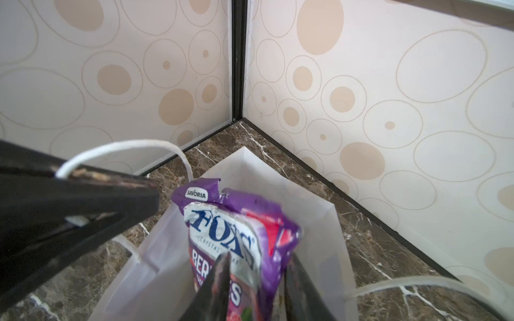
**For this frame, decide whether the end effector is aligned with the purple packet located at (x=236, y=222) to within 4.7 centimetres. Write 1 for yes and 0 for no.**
1

